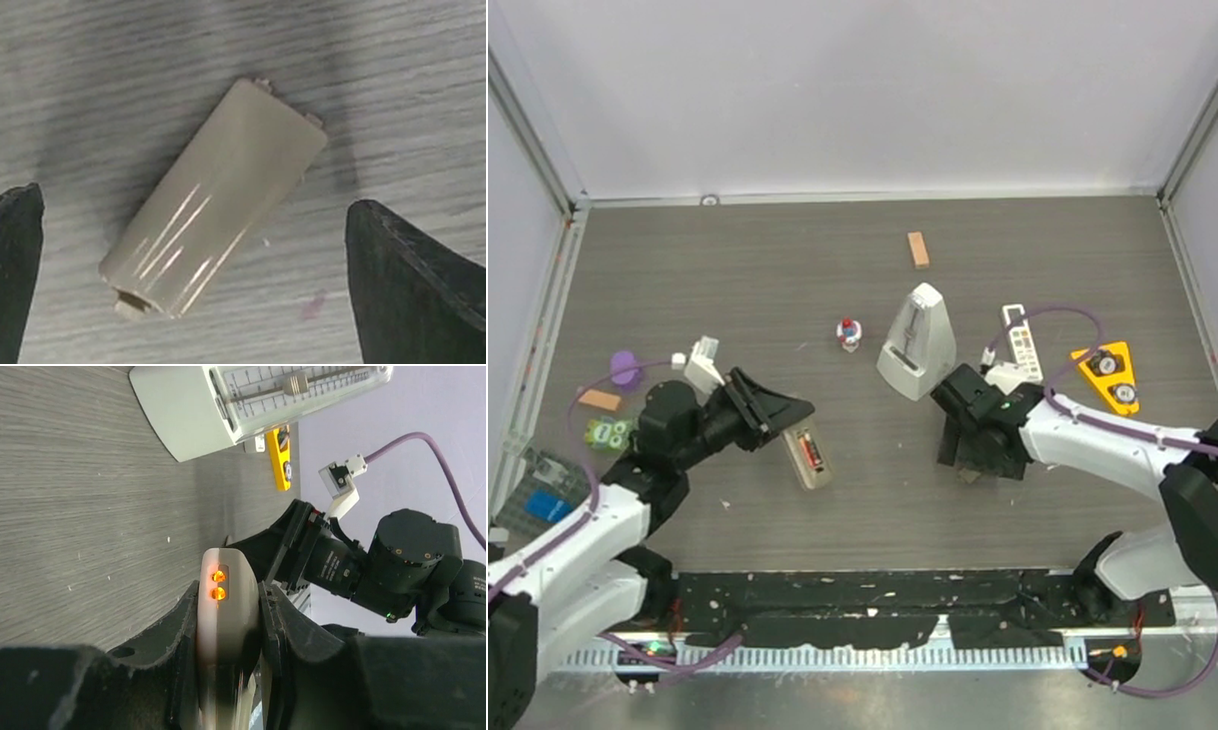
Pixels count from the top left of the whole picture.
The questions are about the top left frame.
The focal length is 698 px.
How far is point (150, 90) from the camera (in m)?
0.145
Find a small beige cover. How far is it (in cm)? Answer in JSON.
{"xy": [214, 202], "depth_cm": 15.5}
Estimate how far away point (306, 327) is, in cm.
17.3
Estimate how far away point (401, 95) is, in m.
0.144
